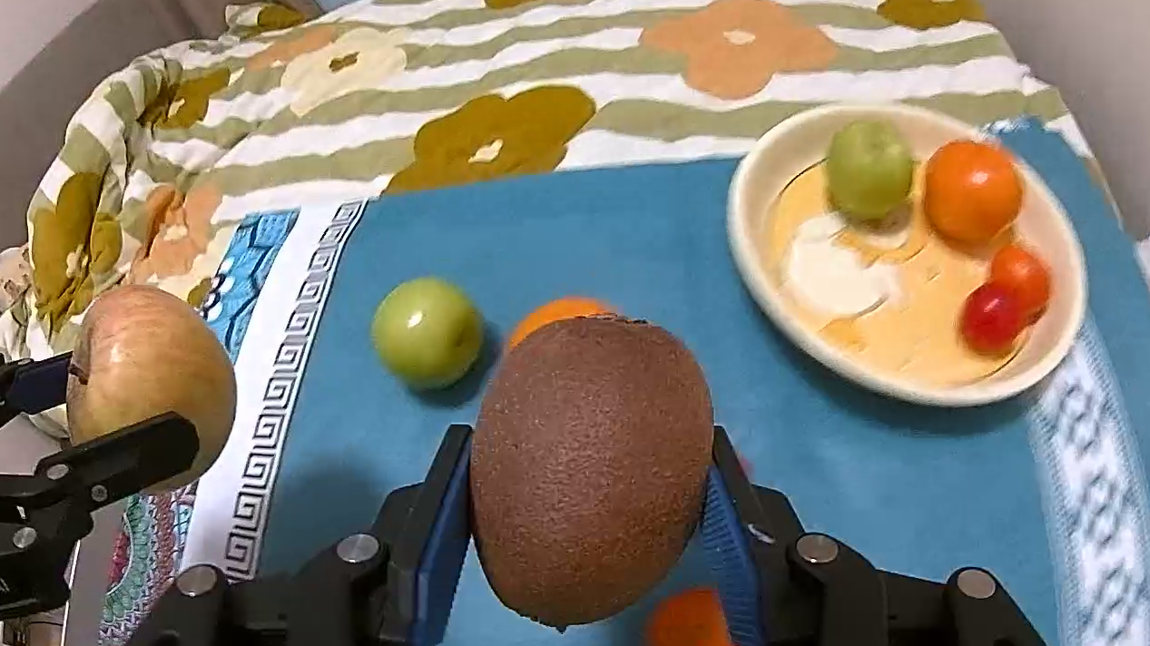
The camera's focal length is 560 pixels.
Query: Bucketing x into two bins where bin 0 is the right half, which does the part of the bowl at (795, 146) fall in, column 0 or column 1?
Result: Column 0
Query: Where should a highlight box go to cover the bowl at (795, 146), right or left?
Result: Right
